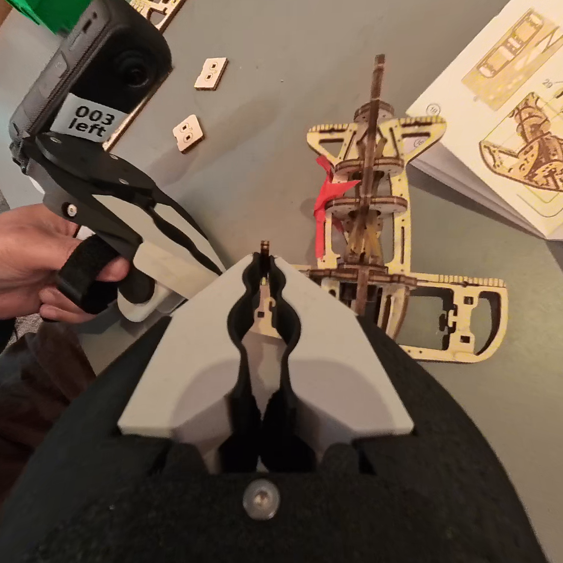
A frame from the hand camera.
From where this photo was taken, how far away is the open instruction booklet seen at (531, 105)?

145 millimetres

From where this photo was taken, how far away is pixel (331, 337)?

88 millimetres

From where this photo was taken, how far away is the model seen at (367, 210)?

134 millimetres

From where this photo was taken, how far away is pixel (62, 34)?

412 millimetres

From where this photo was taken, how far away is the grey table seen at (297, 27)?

247 millimetres

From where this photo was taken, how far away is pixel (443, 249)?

164 millimetres

